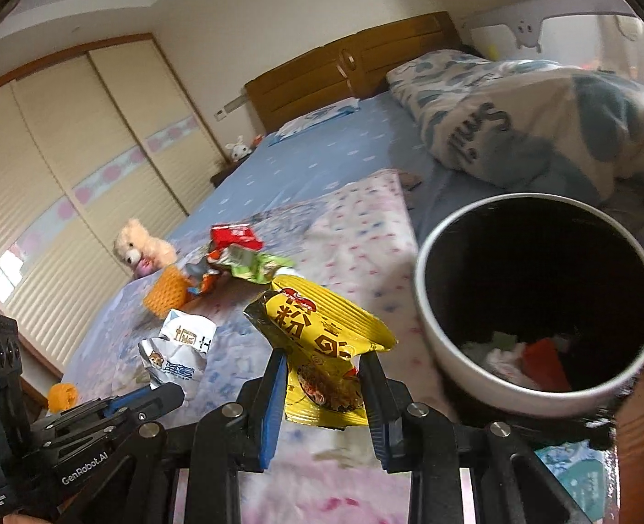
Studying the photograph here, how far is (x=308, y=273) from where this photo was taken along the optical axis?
0.991 ft

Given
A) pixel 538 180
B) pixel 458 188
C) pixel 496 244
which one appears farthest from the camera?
pixel 458 188

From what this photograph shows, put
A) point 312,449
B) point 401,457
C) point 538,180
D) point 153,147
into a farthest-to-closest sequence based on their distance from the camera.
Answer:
point 153,147, point 538,180, point 312,449, point 401,457

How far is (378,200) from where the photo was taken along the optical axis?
37.0cm

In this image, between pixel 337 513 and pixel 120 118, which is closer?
pixel 337 513

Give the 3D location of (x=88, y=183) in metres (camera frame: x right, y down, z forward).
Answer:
(-1.470, -0.537, 1.281)

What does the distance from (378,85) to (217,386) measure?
2227 millimetres

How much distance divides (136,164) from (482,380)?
2.252 metres

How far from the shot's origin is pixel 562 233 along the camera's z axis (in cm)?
19.4

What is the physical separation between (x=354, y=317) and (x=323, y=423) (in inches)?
1.85

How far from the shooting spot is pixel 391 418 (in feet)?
0.230

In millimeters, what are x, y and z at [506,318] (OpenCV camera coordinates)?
(180, 52, 229)

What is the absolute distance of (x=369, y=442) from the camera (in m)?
0.137

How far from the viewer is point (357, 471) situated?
0.125 m

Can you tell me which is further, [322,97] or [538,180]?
[322,97]

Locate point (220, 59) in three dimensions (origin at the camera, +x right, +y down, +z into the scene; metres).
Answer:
(-0.887, -1.816, 1.915)

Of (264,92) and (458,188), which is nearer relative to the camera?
(458,188)

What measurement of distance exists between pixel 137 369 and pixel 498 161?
0.584 meters

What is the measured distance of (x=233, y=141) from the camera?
243.0 centimetres

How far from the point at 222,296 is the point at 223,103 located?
2507 millimetres

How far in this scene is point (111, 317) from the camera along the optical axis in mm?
543

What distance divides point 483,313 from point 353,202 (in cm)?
23.2

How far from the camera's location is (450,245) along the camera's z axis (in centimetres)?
22.8
